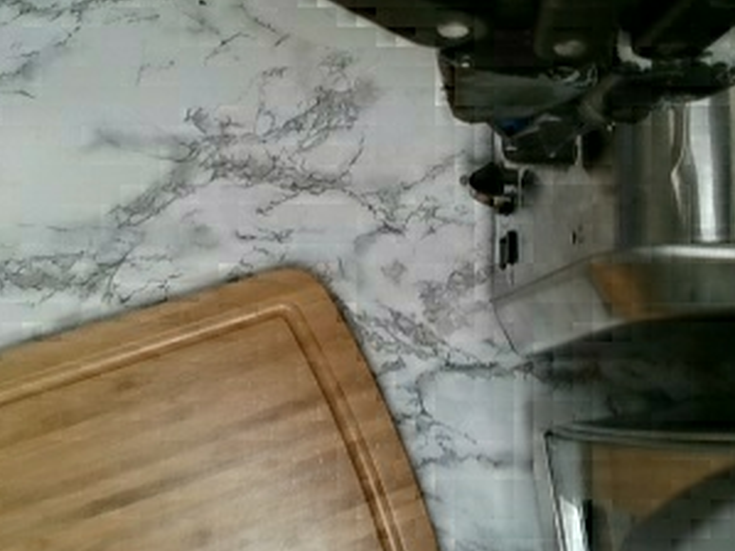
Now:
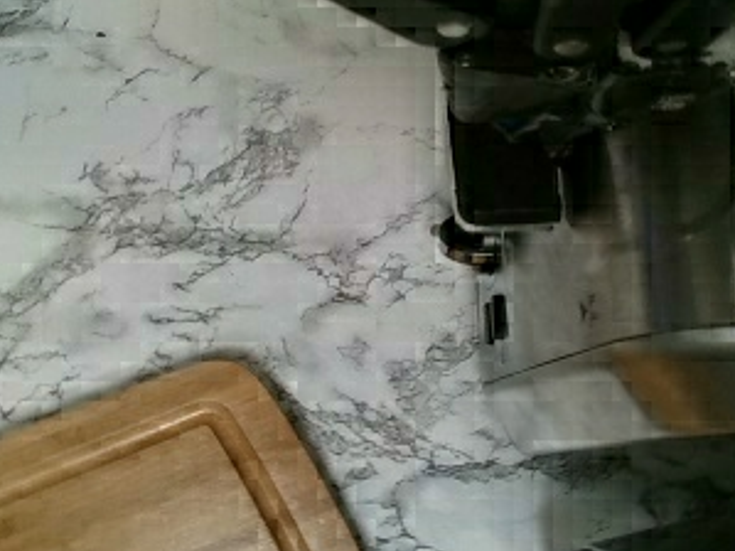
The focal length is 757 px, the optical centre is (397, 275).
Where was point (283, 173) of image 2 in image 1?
[345, 126]
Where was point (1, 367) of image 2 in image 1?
[120, 264]
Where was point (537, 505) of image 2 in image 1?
[526, 398]
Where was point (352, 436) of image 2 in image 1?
[388, 337]
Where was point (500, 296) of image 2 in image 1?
[513, 231]
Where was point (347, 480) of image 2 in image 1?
[383, 370]
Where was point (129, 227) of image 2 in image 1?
[222, 162]
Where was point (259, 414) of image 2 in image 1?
[321, 312]
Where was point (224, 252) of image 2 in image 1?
[296, 186]
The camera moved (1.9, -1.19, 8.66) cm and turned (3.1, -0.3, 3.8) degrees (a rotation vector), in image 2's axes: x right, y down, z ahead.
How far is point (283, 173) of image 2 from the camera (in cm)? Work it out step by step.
Match in image 1: (345, 126)
Lens distortion: small
With the camera's turn undone = (345, 126) rotated by (-3.1, 0.3, -3.8) degrees = (341, 172)
Parallax in x = 341 - 283 = 58 px
Pixels from centre = 341 - 397 = -56 px
Depth = (focal length × move right - pixels from centre × move ahead) / parallax = (757 × 1.9 - (-56) × 8.66) / 58 = (1438.3 - (-484.96)) / 58 = 1923.26 / 58 = 33.2 cm
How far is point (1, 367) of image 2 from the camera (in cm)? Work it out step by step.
Match in image 1: (120, 264)
Lens distortion: small
With the camera's turn undone = (120, 264) rotated by (-3.1, 0.3, -3.8) degrees = (125, 323)
Parallax in x = 125 - 1 = 124 px
Pixels from centre = 125 - 397 = -272 px
Depth = (focal length × move right - pixels from centre × move ahead) / parallax = (757 × 1.9 - (-272) × 8.66) / 124 = (1438.3 - (-2355.52)) / 124 = 3793.82 / 124 = 30.6 cm
